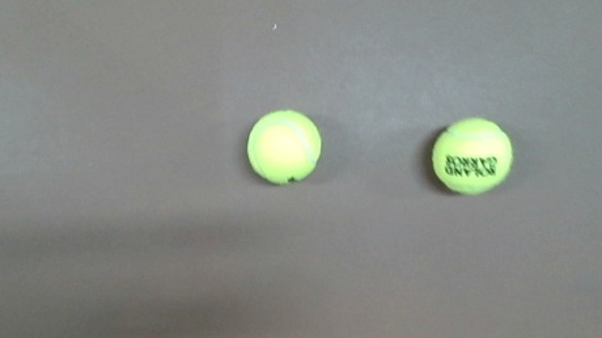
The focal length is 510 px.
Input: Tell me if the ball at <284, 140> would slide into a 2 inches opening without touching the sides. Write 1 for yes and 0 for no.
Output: 0
